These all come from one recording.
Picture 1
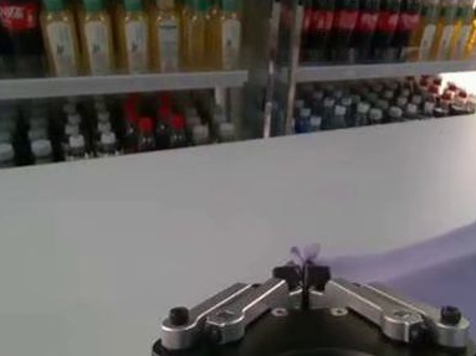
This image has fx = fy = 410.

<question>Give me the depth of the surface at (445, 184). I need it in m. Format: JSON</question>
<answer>{"answer_m": 0.441}</answer>
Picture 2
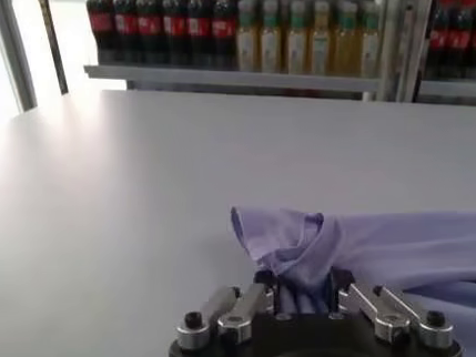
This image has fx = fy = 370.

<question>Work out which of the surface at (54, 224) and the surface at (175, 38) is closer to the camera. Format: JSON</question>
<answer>{"answer": "surface at (54, 224)"}</answer>
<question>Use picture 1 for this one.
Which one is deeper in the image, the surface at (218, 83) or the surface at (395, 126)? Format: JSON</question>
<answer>{"answer": "surface at (218, 83)"}</answer>
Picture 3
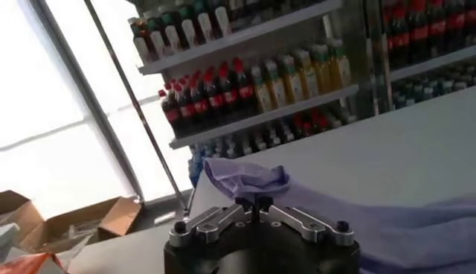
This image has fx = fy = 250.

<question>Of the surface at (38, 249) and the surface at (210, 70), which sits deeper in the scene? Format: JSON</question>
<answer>{"answer": "surface at (38, 249)"}</answer>
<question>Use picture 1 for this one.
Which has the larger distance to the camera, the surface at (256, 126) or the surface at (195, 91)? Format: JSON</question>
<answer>{"answer": "surface at (195, 91)"}</answer>
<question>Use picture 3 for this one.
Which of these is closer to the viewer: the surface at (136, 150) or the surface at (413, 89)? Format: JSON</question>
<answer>{"answer": "surface at (413, 89)"}</answer>
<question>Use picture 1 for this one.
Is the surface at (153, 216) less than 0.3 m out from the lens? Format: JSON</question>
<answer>{"answer": false}</answer>
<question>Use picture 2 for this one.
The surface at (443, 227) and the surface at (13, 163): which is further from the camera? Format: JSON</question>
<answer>{"answer": "surface at (13, 163)"}</answer>
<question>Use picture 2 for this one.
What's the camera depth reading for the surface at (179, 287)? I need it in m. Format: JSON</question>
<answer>{"answer_m": 0.237}</answer>
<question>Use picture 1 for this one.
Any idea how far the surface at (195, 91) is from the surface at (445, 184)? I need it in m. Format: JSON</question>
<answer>{"answer_m": 0.895}</answer>
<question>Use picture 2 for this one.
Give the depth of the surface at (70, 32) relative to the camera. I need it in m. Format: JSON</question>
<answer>{"answer_m": 1.748}</answer>
